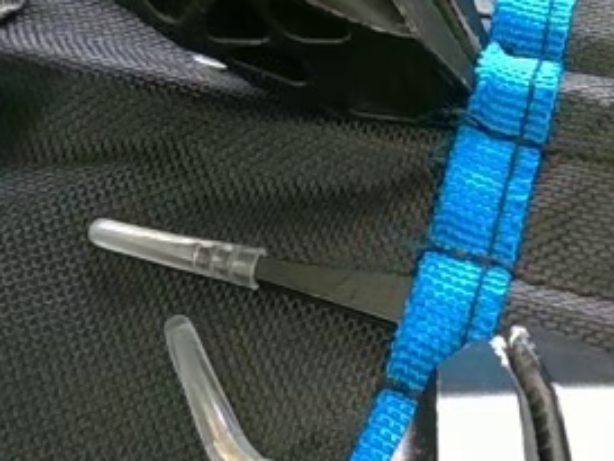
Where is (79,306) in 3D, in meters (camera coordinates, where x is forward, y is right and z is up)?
(0.128, -0.031, -0.011)

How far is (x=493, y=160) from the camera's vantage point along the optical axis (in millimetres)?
127

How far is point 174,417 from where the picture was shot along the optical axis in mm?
118

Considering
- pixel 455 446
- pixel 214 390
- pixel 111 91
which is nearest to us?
pixel 455 446

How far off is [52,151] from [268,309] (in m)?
0.045

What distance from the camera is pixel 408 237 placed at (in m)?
0.125

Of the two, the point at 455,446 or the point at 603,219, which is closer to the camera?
the point at 455,446

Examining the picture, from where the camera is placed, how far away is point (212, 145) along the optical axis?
138 mm

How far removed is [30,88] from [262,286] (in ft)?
0.173

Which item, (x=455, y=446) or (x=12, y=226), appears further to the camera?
(x=12, y=226)

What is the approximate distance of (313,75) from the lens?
131mm

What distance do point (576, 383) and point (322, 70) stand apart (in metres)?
0.069

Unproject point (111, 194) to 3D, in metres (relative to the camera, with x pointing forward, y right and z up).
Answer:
(0.138, -0.029, 0.005)

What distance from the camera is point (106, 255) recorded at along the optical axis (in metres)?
0.132

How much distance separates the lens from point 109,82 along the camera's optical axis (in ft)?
0.480

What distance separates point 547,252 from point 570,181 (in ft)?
0.040

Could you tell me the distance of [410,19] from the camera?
0.114 meters

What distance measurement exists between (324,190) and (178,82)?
0.101 feet

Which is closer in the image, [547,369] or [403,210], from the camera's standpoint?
[547,369]

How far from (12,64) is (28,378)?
55 mm

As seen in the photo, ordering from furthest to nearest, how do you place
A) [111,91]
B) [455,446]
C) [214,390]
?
[111,91], [214,390], [455,446]

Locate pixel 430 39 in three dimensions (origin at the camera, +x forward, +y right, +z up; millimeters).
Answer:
(118, 16, 25)

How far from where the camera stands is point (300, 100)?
0.452ft
